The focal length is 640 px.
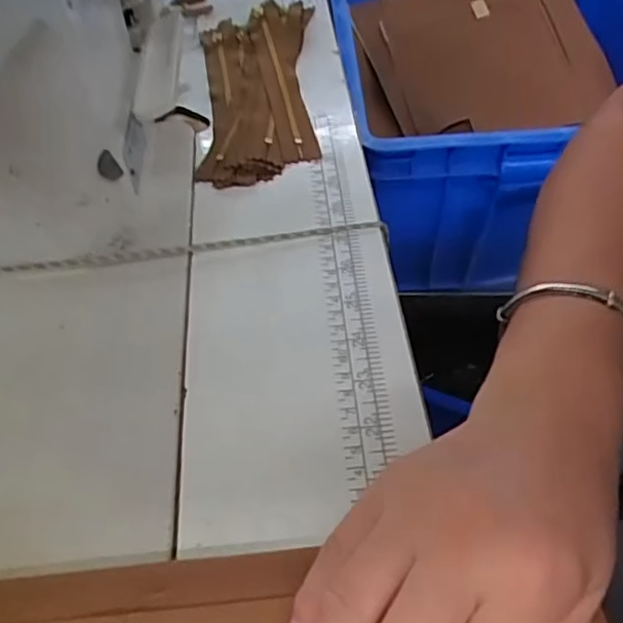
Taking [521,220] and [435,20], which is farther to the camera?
[435,20]

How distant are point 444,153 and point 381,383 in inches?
12.05

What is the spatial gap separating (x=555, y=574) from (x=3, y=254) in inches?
11.92

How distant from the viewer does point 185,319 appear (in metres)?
0.33

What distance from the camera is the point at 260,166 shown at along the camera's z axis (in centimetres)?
40.7

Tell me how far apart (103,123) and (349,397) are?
192mm

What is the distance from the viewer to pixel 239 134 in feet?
1.40

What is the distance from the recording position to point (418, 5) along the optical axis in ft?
2.38

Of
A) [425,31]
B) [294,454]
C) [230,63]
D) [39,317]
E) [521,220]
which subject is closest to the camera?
[294,454]

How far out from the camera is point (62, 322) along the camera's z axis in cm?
33.9

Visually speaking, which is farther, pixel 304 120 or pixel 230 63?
pixel 230 63

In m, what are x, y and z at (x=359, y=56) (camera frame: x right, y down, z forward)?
(0.051, -0.271, 0.686)

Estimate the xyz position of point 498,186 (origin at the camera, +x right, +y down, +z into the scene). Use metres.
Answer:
(0.166, -0.111, 0.569)

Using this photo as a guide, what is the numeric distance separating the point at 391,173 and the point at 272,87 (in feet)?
0.49

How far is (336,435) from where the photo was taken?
0.29 m

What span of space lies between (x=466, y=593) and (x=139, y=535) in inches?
5.40

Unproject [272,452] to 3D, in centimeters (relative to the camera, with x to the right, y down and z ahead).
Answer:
(-1.7, 6.2, 28.1)

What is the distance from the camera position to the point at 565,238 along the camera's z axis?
34.6 cm

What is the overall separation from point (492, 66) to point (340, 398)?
24.49 inches

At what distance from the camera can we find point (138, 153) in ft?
1.29

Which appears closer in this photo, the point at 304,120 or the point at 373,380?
the point at 373,380

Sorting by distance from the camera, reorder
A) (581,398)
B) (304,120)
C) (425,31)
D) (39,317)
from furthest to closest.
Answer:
1. (425,31)
2. (304,120)
3. (39,317)
4. (581,398)

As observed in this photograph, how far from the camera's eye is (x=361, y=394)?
302mm
